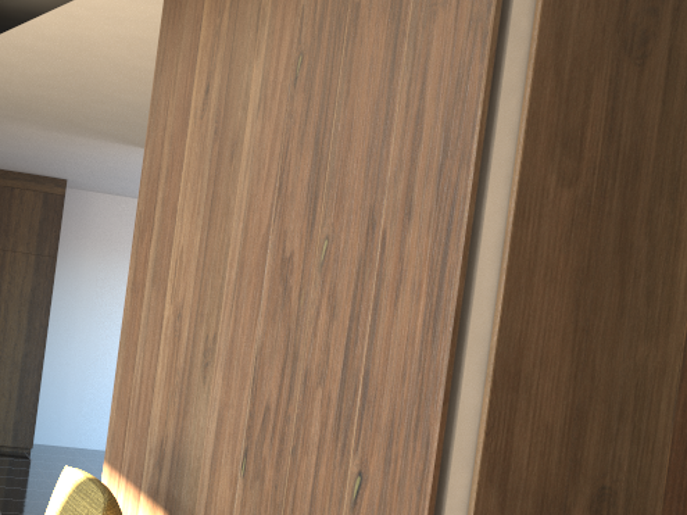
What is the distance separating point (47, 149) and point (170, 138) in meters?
6.28

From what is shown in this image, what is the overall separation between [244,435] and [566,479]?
36.4 inches

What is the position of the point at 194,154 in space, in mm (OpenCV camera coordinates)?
(-399, -276, 3305)

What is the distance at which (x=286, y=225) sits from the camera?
248cm

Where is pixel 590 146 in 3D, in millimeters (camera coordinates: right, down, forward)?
(347, -155, 1800)

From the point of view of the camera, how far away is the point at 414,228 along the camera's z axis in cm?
190

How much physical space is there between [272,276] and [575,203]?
88 centimetres

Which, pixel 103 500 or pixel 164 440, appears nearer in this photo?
pixel 103 500

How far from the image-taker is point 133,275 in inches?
152

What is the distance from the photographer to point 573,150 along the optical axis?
1.79 m

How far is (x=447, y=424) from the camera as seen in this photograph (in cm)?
177

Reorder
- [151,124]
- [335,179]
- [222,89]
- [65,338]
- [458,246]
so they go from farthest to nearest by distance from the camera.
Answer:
[65,338]
[151,124]
[222,89]
[335,179]
[458,246]

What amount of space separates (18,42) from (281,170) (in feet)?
11.5

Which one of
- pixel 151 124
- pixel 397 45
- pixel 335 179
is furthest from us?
pixel 151 124

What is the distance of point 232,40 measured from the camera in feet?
10.2

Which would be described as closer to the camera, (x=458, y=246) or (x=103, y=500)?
(x=458, y=246)

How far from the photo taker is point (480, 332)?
1758 mm

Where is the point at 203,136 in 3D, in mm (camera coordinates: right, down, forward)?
(-369, -317, 3245)

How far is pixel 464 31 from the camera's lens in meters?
1.84

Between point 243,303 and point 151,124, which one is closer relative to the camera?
point 243,303

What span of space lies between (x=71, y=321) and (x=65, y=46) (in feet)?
24.1

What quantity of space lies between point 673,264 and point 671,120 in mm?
208

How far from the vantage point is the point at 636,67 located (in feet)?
6.00
